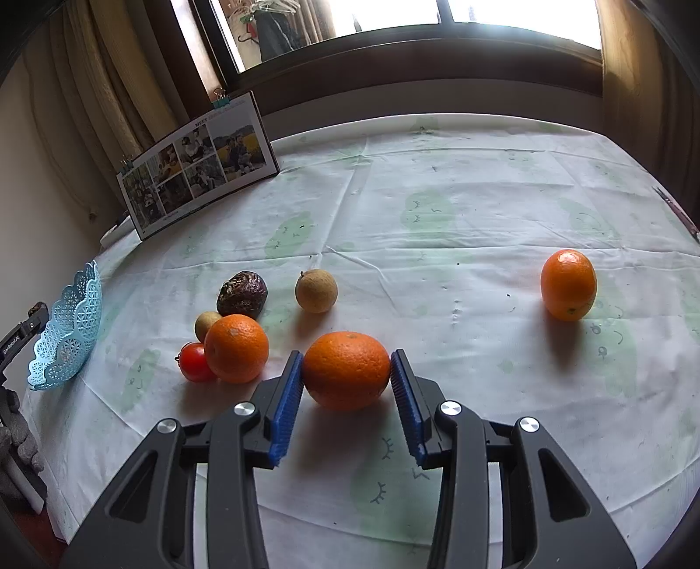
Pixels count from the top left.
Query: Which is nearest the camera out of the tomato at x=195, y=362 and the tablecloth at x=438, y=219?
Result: The tomato
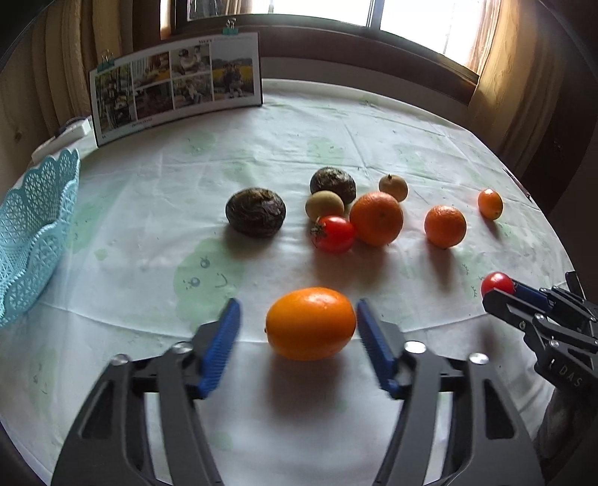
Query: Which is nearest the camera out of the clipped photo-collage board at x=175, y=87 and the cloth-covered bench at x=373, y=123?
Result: The clipped photo-collage board
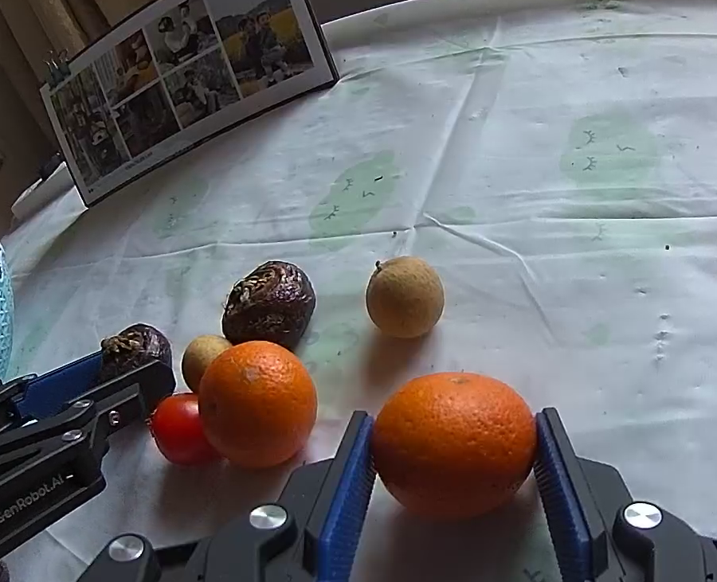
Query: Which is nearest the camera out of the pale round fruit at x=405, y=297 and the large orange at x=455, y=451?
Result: The large orange
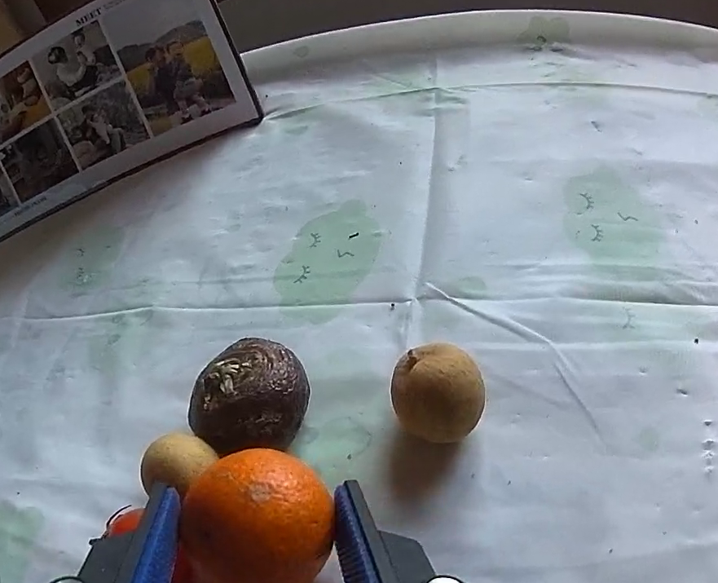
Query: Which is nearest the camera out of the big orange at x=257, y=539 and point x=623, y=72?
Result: The big orange at x=257, y=539
